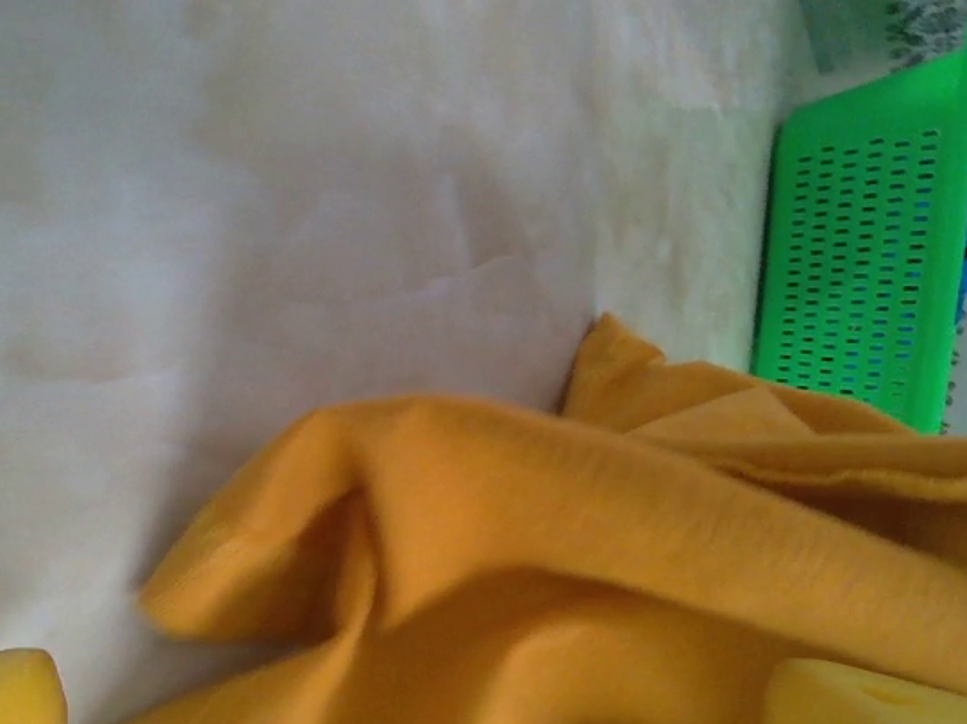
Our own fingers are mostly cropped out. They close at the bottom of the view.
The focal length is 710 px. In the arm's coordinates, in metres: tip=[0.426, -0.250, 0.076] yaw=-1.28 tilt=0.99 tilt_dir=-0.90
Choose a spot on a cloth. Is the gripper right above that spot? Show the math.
Cloth: pixel (544, 612)
Going straight down, the gripper lands at: (185, 608)
Error right in the image ≈ 0.050 m
Error up in the image ≈ -0.007 m
Image right, in the arm's axes = (cos(yaw), sin(yaw)) = (cos(-1.28), sin(-1.28)) = (0.287, -0.958)
Image up, in the arm's axes = (-sin(yaw), cos(yaw)) = (0.958, 0.287)
Move = error right × image right + error up × image up = 0.050 × (0.287, -0.958) + (-0.007) × (0.958, 0.287) = (0.008, -0.050) m
New position = tip + move = (0.426, -0.250) + (0.008, -0.050) = (0.434, -0.300) m
Length of the move = √(0.008² + (-0.050)²) = 0.051 m
Lined up (within 0.02 m)? 0.051 ≥ 0.02, so no
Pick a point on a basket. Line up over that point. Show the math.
Basket: pixel (873, 165)
Going straight down, the gripper lands at: (185, 608)
Error right in the image ≈ 0.399 m
Error up in the image ≈ 0.140 m
Image right, in the arm's axes = (cos(yaw), sin(yaw)) = (cos(-1.28), sin(-1.28)) = (0.287, -0.958)
Image up, in the arm's axes = (-sin(yaw), cos(yaw)) = (0.958, 0.287)
Move = error right × image right + error up × image up = 0.399 × (0.287, -0.958) + 0.140 × (0.958, 0.287) = (0.249, -0.342) m
New position = tip + move = (0.426, -0.250) + (0.249, -0.342) = (0.675, -0.592) m
Length of the move = √(0.249² + (-0.342)²) = 0.423 m
Lined up before moving (within 0.02 m)? 0.423 ≥ 0.02, so no
